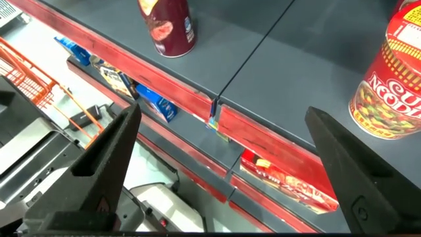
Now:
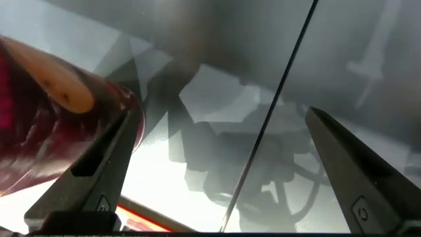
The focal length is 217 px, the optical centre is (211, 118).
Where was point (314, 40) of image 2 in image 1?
[292, 14]
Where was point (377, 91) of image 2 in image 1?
[326, 39]
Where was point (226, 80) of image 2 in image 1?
[237, 27]
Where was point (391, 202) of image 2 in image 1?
on the gripper
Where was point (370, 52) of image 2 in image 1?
[325, 22]
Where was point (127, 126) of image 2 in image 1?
on the gripper
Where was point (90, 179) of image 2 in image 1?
on the gripper
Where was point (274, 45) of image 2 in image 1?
[268, 14]
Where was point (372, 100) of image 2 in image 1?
[322, 43]
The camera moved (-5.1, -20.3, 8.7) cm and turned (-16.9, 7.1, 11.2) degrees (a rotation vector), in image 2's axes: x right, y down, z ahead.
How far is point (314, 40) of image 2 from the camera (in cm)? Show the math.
In image 1: (292, 14)
Lens distortion: small
Corrected for the turn = (292, 14) rotated by (16.9, -7.1, -11.2) degrees = (245, -90)
Disparity in y = -90 - 40 = -130 px
Pixels from centre = -90 - 118 = -208 px
Depth = (focal length * move down - pixels from centre * move ahead) / disparity = (217 * (-20.3) - (-208) * 8.7) / (-130) = (-4405.1 - (-1809.6)) / (-130) = -2595.5 / (-130) = 20.0 cm
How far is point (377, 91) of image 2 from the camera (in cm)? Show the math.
In image 1: (326, 39)
Lens distortion: small
Corrected for the turn = (326, 39) rotated by (16.9, -7.1, -11.2) degrees = (285, -60)
Disparity in y = -60 - 91 = -151 px
Pixels from centre = -60 - 118 = -178 px
Depth = (focal length * move down - pixels from centre * move ahead) / disparity = (217 * (-20.3) - (-178) * 8.7) / (-151) = (-4405.1 - (-1548.6)) / (-151) = -2856.5 / (-151) = 18.9 cm
